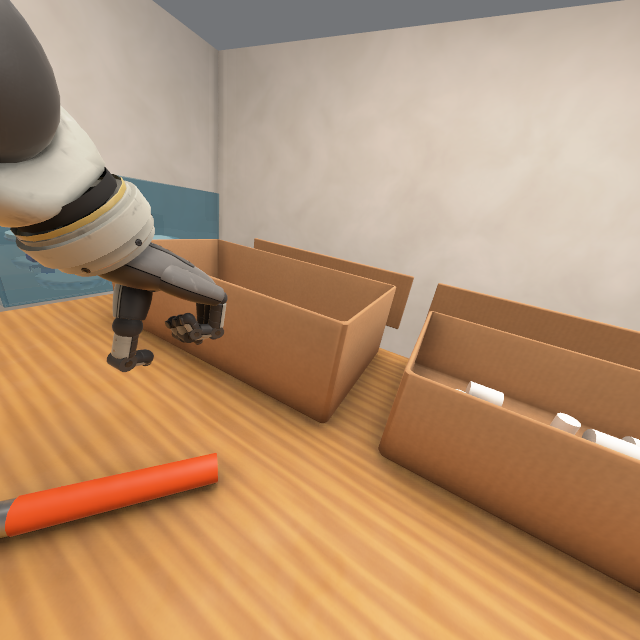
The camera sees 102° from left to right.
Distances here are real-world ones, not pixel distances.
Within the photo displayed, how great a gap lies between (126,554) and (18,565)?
0.071 m

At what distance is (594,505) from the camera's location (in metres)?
0.232

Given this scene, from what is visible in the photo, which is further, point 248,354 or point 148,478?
point 248,354

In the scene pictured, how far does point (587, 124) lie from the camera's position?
3.680 ft

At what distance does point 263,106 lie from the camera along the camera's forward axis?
178.2 cm

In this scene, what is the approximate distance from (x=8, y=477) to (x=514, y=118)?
6.309 ft

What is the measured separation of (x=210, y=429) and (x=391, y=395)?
0.295 meters

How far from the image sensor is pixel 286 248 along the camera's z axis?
822mm

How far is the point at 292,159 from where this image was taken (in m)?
1.789

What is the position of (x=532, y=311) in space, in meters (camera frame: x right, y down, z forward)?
(0.474, -0.019, 0.570)

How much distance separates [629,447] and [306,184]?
6.237 ft

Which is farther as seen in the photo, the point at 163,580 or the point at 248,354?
the point at 248,354

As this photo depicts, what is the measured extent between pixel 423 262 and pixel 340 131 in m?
0.967

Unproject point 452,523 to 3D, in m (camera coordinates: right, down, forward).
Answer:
(0.139, 0.213, 0.268)

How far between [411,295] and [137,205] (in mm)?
1680

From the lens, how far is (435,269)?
156.0 centimetres

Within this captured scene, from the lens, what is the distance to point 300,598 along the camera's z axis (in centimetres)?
19.8

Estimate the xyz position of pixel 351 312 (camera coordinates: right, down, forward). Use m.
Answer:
(0.073, -0.017, 0.594)

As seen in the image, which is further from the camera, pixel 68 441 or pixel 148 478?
pixel 68 441

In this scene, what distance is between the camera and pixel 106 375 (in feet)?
1.266

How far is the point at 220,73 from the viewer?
1.864 metres

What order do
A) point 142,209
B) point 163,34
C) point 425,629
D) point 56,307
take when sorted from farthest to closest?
point 163,34
point 56,307
point 425,629
point 142,209

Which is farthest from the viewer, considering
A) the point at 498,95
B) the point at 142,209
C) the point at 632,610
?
the point at 498,95
